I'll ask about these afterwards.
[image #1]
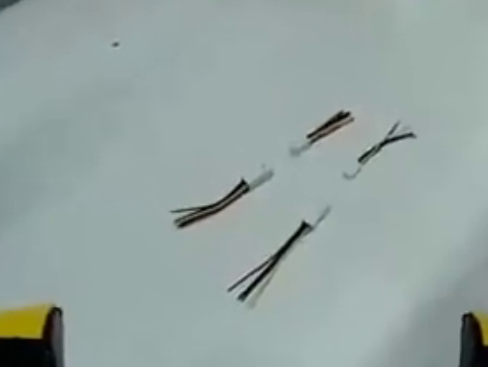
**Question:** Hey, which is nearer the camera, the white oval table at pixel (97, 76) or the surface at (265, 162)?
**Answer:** surface at (265, 162)

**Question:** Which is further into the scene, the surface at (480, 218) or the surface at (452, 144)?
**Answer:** surface at (452, 144)

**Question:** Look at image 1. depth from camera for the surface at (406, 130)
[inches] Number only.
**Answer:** 13.5

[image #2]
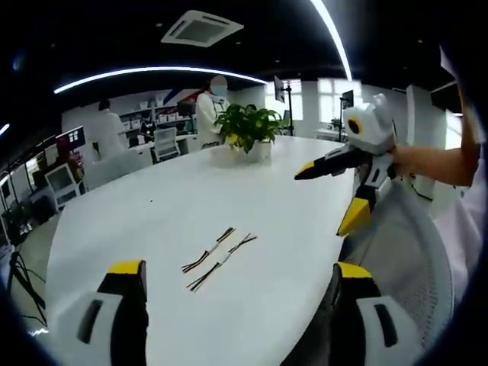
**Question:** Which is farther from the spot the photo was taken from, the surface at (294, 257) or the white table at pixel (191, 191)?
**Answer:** white table at pixel (191, 191)

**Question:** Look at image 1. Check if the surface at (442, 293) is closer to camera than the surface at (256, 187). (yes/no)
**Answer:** Yes

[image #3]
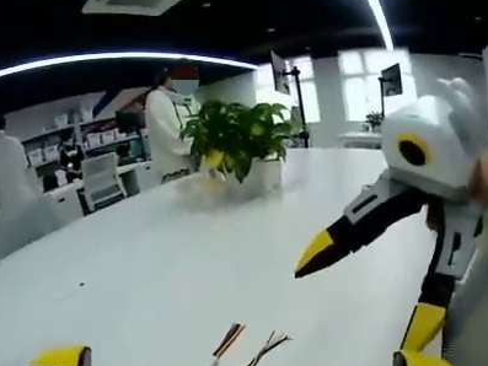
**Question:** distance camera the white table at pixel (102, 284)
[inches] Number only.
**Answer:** 16.9

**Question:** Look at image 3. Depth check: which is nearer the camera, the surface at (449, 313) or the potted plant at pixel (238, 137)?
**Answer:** surface at (449, 313)

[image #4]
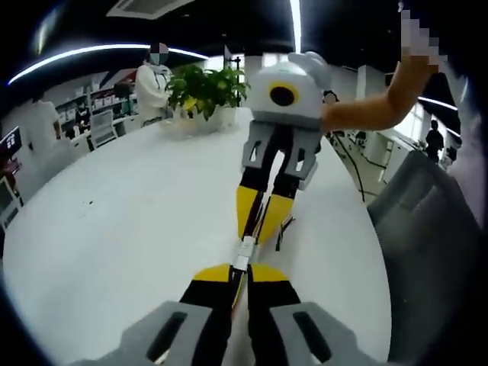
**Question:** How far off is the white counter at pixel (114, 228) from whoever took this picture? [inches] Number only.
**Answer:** 8.2

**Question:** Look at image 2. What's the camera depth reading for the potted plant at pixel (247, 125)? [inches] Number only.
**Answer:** 30.5

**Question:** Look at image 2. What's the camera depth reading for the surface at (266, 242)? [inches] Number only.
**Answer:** 13.3

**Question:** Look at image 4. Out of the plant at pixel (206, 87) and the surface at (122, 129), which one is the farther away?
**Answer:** surface at (122, 129)

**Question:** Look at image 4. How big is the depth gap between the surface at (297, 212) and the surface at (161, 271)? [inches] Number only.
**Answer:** 4.1

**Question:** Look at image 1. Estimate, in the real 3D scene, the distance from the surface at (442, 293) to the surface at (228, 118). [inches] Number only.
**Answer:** 10.4

